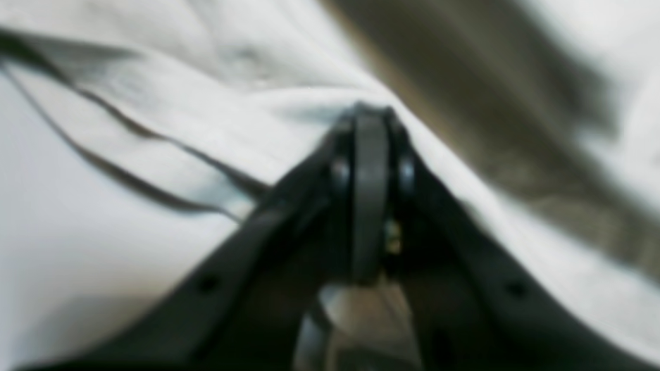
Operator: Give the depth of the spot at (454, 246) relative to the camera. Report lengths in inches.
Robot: 2.8 inches.
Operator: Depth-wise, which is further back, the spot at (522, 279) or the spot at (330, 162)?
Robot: The spot at (330, 162).
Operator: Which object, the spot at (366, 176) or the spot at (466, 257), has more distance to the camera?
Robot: The spot at (366, 176).
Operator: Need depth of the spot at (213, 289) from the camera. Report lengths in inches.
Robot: 2.6 inches.
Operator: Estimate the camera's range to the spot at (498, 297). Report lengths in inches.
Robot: 2.4 inches.
